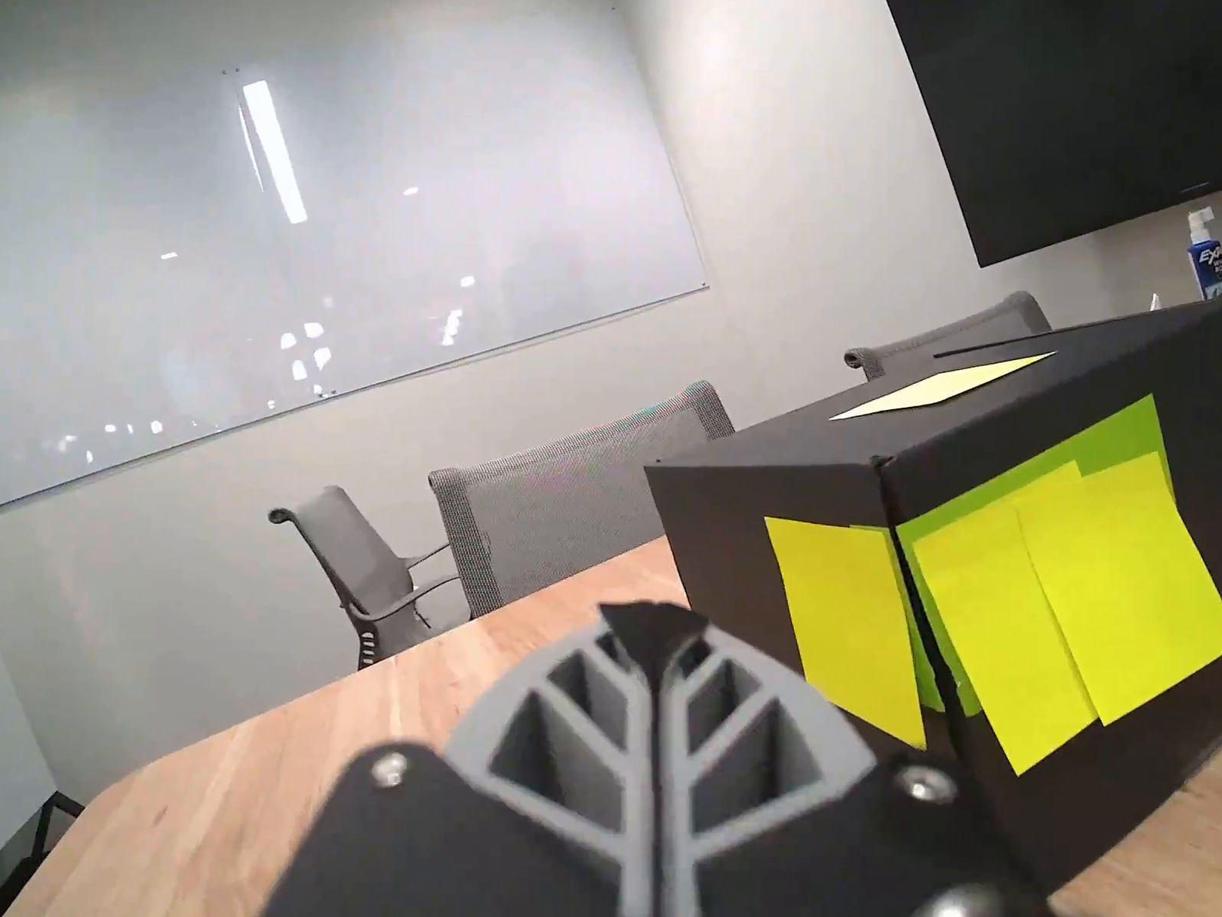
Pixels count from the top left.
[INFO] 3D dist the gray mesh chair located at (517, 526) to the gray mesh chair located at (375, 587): 79.4 centimetres
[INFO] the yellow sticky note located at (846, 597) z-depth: 26.1 centimetres
